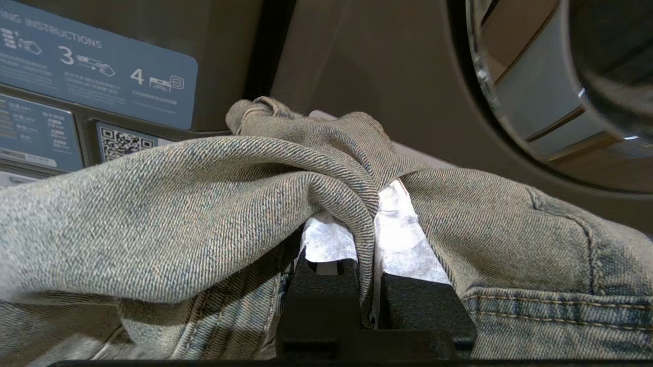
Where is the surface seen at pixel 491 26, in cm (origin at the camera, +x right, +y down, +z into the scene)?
(13.2, -13.0, 26.9)

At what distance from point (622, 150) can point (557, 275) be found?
32.1 centimetres

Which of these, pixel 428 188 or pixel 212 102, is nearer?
pixel 428 188

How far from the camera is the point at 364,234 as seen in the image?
99 millimetres

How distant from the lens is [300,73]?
32.1 cm

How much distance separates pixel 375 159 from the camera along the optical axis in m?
0.12

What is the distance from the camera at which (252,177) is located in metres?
0.10

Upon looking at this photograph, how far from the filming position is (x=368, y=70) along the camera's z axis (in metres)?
0.31

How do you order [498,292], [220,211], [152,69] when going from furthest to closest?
[152,69] > [498,292] > [220,211]

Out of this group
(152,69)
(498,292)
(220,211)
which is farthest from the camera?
(152,69)

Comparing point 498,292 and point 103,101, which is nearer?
point 498,292

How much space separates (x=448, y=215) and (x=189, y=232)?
8.9 cm

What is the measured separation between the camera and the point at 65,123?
14.92 inches

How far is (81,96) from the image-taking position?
35.6cm

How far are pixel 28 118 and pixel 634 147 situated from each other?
0.65 meters

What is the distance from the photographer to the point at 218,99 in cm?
37.4

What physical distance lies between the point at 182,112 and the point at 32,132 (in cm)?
18.3

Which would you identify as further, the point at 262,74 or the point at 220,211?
the point at 262,74

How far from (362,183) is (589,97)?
312 mm

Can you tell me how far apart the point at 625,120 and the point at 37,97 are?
1.974 ft

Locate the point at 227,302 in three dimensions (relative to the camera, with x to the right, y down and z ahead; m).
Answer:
(-0.034, 0.039, 0.109)

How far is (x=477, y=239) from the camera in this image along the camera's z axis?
0.392 ft

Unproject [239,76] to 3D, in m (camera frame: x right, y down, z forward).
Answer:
(-0.101, -0.121, 0.368)
